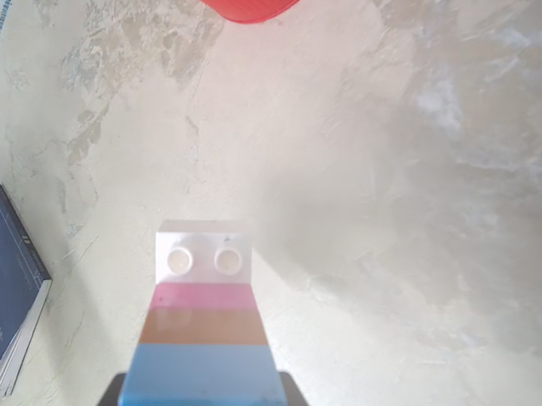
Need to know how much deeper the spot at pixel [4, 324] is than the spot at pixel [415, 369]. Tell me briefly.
Approximately 186mm.
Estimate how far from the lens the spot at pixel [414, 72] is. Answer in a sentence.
It's about 182mm away.
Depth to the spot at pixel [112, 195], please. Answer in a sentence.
The spot at pixel [112, 195] sits about 299mm away.
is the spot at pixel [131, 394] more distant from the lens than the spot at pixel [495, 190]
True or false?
False.
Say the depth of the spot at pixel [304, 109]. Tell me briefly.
Close to 210mm.
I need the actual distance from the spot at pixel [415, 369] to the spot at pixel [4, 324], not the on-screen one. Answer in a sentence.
They're about 374mm apart.
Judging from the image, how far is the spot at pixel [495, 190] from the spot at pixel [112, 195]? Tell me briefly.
Approximately 249mm.
